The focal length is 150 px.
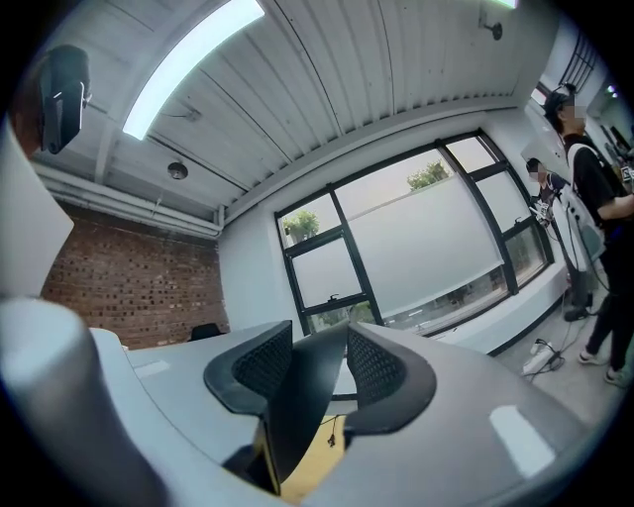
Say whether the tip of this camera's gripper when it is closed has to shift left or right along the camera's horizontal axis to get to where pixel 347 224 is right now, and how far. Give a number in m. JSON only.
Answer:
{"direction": "right", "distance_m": 0.349}

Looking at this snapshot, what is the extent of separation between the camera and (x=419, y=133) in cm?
138.0

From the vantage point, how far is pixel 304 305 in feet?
6.108

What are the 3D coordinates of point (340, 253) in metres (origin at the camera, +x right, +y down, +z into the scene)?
(0.260, 0.047, 1.802)

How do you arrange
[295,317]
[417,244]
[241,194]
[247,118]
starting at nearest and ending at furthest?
[247,118] < [417,244] < [295,317] < [241,194]

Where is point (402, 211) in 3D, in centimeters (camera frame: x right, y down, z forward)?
(100.2, -46.5, 162.3)

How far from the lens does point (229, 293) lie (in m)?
2.018

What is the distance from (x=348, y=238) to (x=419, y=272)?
905 mm

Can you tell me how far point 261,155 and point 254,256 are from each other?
1.296 metres

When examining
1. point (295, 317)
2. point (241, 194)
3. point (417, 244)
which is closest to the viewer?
point (417, 244)

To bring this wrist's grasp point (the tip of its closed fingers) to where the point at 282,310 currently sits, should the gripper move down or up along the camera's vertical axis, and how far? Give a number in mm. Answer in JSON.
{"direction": "down", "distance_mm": 653}

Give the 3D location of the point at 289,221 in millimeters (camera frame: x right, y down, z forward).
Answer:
(-437, -432, 2182)

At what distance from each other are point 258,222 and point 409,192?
80.66 inches

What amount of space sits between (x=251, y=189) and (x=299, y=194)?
28.86 inches

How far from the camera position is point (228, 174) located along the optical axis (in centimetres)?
161.7

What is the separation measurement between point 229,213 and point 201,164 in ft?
2.901

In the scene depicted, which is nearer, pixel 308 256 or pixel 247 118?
pixel 247 118

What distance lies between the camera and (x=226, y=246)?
2193 millimetres

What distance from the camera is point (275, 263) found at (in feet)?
6.039

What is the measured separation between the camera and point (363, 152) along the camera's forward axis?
1586 millimetres

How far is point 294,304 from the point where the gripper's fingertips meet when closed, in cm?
190.3

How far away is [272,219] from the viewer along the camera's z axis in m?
2.148

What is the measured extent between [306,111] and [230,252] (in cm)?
213.4

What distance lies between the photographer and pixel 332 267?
1.810 metres

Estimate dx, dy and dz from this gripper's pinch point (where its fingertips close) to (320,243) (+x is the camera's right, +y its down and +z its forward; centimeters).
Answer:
(2.6, -14.3, 177.7)

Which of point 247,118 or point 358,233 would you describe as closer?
point 247,118

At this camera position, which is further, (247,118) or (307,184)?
(307,184)
